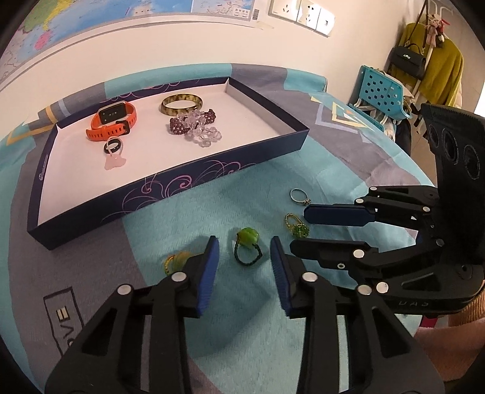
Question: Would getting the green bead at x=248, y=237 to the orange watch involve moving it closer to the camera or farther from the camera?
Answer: farther

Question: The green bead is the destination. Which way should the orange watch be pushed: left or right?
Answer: right

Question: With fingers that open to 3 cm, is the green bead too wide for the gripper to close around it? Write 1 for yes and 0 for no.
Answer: 0

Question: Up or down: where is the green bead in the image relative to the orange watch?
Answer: down

